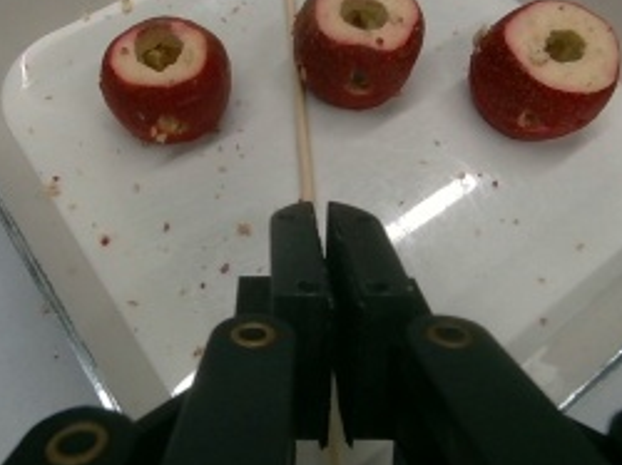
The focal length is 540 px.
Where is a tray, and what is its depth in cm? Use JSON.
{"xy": [566, 237], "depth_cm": 11.8}
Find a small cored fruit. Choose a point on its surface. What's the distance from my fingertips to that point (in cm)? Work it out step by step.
Where the fingertips would meet: pixel (310, 254), depth ≈ 11.4 cm
Small cored fruit: pixel (165, 63), depth ≈ 12.4 cm
Forward = object depth - fingertip depth = 12.4 - 11.4 = 1.0 cm
Right of the fingertips ≈ -3.2 cm
Down from the fingertips ≈ -4.3 cm
Distance = sqrt(forward^2 + right^2 + down^2) = sqrt(1.0^2 + (-3.2)^2 + (-4.3)^2) = 5.5 cm
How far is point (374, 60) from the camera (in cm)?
11.8
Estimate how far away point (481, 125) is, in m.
0.13
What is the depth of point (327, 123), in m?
0.13
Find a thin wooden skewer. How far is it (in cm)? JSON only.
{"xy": [304, 162], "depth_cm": 12.5}
